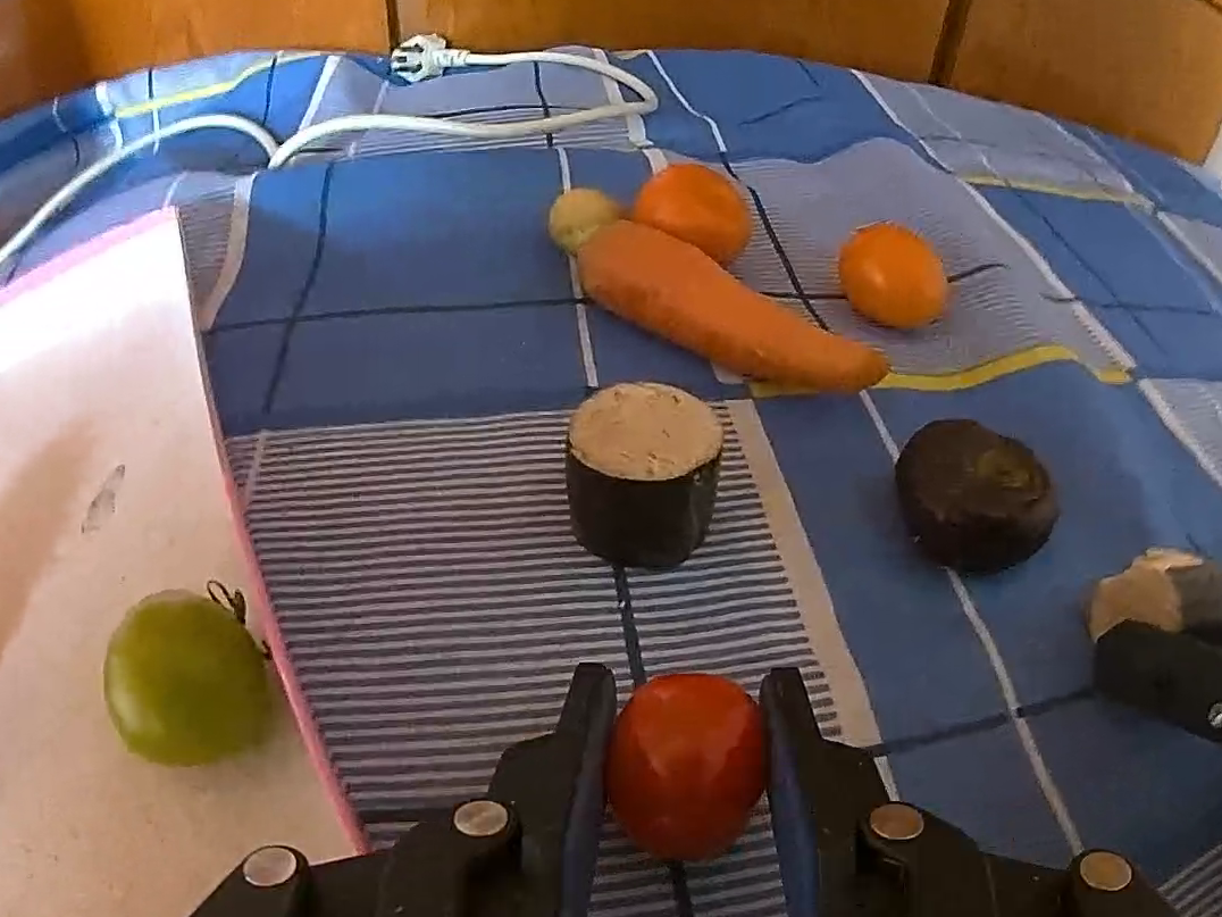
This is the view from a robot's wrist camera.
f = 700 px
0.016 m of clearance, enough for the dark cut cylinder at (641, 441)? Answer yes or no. No.
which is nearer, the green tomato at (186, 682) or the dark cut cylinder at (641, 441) That would be the green tomato.
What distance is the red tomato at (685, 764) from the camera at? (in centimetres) Depth: 10 cm.
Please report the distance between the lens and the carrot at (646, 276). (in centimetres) It's roughly 20 cm from the lens.
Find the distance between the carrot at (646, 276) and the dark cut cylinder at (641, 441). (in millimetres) Estimated: 75 mm.
